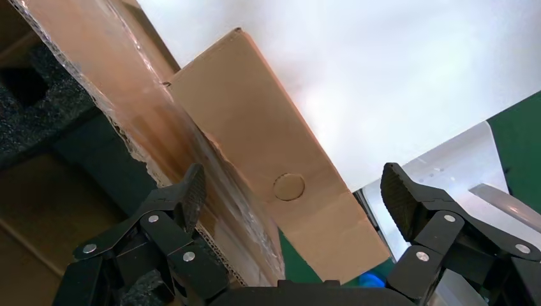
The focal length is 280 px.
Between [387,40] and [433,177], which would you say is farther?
[433,177]

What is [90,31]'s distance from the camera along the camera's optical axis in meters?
0.219

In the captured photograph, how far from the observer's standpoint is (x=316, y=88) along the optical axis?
1.319 feet

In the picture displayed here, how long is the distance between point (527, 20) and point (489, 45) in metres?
0.053

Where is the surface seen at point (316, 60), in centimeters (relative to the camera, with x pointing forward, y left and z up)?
(38.5, -6.3, 13.3)

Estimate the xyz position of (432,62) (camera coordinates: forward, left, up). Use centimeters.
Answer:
(40.9, -23.9, 13.9)

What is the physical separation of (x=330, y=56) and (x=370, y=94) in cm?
8.7

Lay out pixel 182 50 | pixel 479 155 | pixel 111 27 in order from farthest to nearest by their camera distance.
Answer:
1. pixel 479 155
2. pixel 182 50
3. pixel 111 27

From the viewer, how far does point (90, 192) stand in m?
0.484

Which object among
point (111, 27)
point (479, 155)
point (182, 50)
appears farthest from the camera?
point (479, 155)

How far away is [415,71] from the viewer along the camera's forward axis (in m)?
0.411

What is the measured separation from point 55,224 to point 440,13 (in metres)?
0.642

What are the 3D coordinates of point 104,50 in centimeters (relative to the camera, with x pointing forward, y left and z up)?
(22.5, 13.7, 8.7)

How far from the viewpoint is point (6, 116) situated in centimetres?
32.3

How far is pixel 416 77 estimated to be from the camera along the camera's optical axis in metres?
0.415

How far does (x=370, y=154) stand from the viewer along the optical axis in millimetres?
459

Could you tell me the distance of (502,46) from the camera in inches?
16.17

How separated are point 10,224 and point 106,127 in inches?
6.90

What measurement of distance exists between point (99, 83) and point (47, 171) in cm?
33.3

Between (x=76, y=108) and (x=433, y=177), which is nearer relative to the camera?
(x=76, y=108)

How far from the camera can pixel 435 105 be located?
43.9cm

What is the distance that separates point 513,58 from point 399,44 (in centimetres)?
19.0

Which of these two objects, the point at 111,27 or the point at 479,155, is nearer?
the point at 111,27
